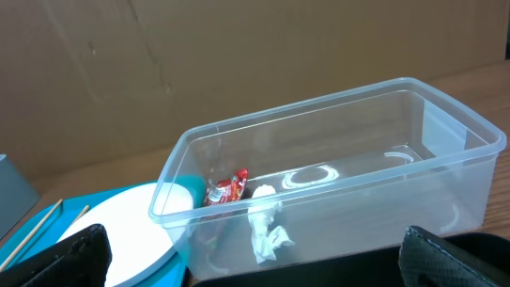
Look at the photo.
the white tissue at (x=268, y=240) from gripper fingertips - 20.7 centimetres
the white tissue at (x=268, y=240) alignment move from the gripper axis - right 1.3 centimetres, then down 14.4 centimetres
